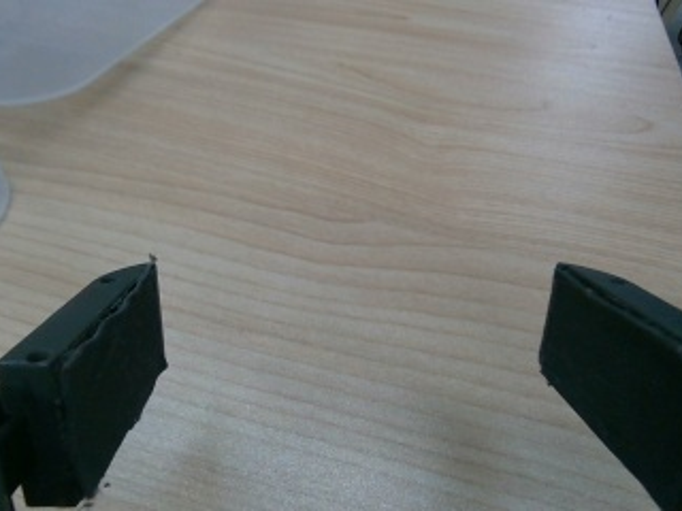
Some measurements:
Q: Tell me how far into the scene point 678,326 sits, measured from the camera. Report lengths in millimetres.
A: That's 70mm.
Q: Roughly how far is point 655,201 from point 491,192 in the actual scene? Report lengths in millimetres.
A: That's roughly 59mm.
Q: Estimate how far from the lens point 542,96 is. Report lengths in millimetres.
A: Its depth is about 208mm.
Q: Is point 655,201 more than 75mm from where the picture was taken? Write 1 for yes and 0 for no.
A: 1
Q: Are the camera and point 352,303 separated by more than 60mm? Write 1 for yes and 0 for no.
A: 1
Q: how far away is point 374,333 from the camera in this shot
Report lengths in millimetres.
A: That's 131mm.
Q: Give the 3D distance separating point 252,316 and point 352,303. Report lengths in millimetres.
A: About 29mm, straight-line.
